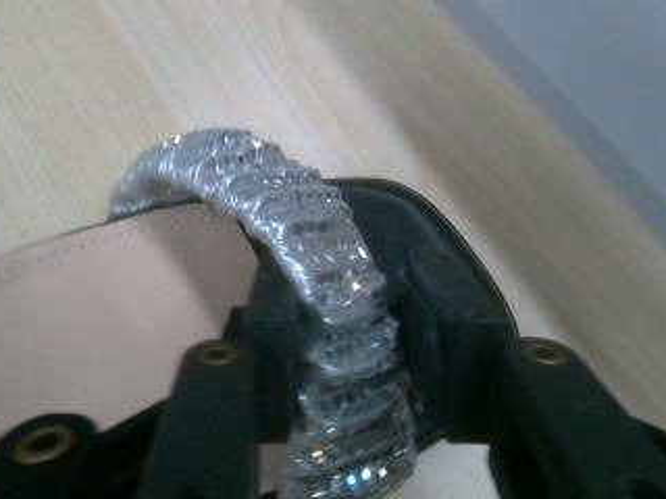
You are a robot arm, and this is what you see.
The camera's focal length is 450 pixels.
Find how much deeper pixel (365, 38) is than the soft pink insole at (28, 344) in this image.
~7.6 centimeters
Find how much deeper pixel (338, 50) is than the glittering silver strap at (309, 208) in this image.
~8.0 centimeters
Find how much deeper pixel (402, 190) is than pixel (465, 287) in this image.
~6.7 centimeters
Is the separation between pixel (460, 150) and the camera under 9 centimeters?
no
